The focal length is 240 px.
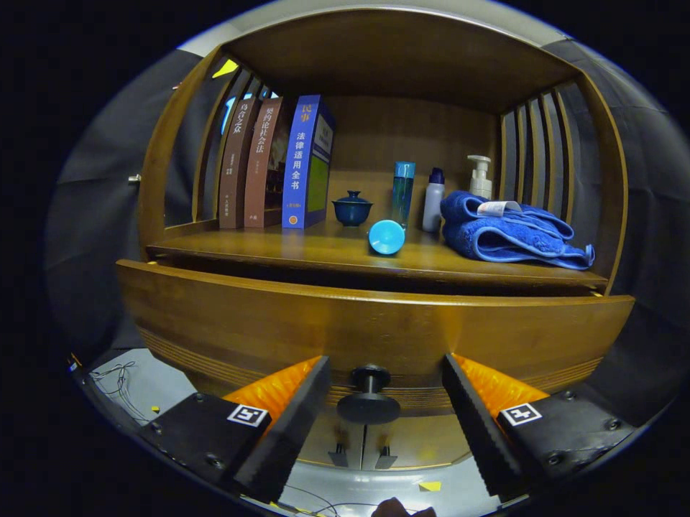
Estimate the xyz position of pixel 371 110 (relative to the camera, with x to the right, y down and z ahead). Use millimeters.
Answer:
(41, -394, 443)

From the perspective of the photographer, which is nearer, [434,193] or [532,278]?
[532,278]

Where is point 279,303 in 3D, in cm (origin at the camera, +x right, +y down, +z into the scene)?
(-4.0, 3.0, 13.6)

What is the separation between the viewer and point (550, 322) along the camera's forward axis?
0.114m

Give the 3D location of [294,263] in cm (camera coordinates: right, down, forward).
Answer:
(-3.8, 0.4, 17.3)

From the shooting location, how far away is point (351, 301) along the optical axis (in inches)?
5.07

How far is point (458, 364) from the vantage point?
4.41 inches

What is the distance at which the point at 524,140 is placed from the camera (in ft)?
0.999

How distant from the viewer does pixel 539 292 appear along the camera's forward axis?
0.483 ft

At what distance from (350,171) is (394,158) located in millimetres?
103

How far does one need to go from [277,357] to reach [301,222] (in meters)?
0.266

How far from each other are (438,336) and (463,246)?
0.421 ft

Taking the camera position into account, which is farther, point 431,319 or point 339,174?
point 339,174

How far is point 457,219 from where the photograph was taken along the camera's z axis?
245 mm

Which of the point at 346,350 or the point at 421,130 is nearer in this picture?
the point at 346,350

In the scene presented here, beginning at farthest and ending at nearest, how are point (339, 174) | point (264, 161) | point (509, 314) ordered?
point (339, 174)
point (264, 161)
point (509, 314)

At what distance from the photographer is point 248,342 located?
0.146 metres

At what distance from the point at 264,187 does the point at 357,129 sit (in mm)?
278

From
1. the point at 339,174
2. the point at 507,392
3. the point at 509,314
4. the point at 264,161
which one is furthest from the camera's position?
the point at 339,174

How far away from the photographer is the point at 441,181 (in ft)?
1.268

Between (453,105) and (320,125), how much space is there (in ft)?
1.085

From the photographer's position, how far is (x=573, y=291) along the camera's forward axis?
142 mm

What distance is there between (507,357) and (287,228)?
1.113 feet
